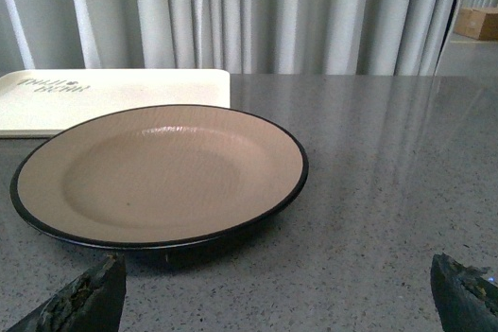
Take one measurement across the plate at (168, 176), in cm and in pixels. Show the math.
True size ≈ 21.5 cm
Opposite edges: (10, 186), (307, 168)
Size in pixels = √((307 − 10)² + (186 − 168)²) = 298 px
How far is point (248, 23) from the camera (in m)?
0.66
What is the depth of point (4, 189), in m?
0.35
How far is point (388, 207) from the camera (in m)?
0.33
